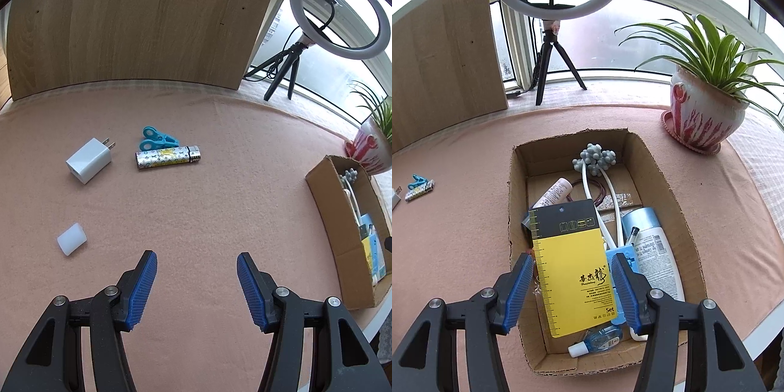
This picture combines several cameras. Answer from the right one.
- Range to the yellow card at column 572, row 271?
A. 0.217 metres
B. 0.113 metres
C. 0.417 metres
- B
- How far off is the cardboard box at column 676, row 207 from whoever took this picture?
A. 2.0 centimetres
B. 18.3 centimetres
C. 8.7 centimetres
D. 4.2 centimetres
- B
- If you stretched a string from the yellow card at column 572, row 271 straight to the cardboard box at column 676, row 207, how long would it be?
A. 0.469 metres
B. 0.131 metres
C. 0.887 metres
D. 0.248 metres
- B
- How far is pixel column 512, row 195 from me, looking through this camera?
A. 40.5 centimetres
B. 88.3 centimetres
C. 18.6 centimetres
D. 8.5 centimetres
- C
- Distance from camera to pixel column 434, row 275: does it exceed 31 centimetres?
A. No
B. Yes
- A
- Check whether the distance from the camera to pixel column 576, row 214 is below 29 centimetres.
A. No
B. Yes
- B
